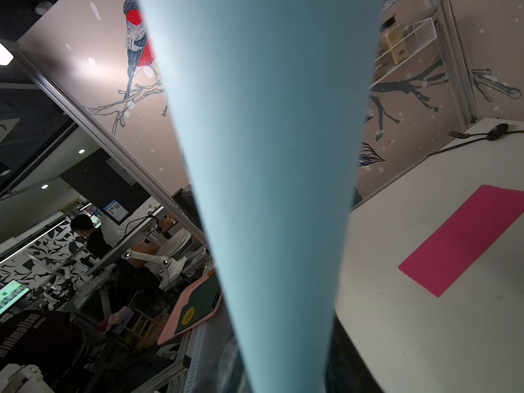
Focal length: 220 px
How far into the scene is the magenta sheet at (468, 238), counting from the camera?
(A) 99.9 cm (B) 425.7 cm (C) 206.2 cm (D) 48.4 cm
D
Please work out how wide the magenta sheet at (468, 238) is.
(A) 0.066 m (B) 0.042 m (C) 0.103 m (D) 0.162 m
C
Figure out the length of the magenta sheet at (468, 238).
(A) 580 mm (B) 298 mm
B
